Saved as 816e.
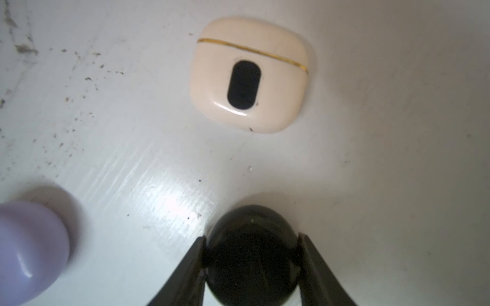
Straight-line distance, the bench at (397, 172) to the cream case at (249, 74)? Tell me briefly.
Around 3.8 in.
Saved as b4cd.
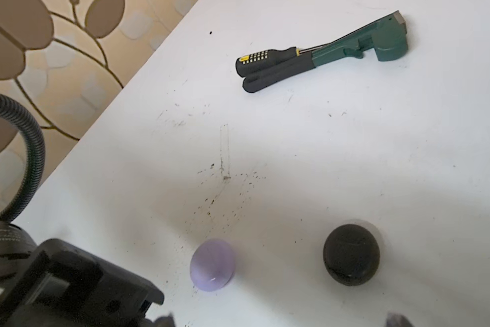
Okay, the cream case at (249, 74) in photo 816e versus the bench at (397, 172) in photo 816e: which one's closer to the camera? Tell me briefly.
the cream case
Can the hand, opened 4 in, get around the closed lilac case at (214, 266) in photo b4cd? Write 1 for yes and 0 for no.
1
